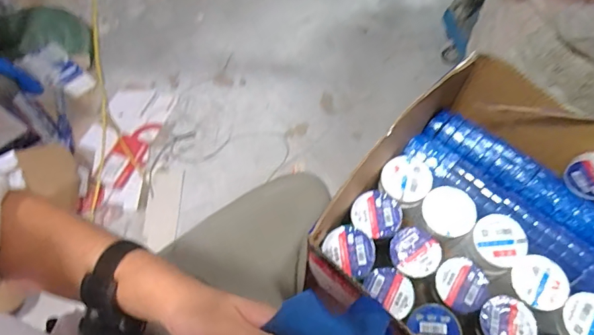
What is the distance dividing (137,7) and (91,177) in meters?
0.661

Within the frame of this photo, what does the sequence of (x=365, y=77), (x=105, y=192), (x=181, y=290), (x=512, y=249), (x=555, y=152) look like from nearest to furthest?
(x=181, y=290), (x=512, y=249), (x=555, y=152), (x=105, y=192), (x=365, y=77)

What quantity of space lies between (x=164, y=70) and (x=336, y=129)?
58.9 centimetres

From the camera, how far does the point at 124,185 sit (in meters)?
1.158

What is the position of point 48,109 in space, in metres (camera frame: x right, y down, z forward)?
(-0.740, -0.173, 1.224)

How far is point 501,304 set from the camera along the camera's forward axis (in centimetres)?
51.9

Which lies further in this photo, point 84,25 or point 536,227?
point 84,25

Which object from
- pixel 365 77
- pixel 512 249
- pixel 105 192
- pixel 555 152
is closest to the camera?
pixel 512 249

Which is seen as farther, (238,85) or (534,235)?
(238,85)

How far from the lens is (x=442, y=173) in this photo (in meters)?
0.612

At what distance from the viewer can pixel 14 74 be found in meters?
0.956

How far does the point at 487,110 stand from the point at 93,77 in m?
1.173

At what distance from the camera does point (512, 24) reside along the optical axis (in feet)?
2.998

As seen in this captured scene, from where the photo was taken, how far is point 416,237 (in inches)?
21.96

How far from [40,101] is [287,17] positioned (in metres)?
0.805

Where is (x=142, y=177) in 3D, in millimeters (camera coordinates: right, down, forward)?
(-439, 28, 1173)

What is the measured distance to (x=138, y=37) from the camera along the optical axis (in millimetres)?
1384

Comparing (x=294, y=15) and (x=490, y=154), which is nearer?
(x=490, y=154)

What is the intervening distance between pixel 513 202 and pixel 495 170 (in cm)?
5.3

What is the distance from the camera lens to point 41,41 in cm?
133.3

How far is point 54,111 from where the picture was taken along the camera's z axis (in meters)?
1.217

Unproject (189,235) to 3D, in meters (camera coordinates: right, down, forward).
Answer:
(-0.144, 0.091, 0.553)

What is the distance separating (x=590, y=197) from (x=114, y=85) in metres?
1.251
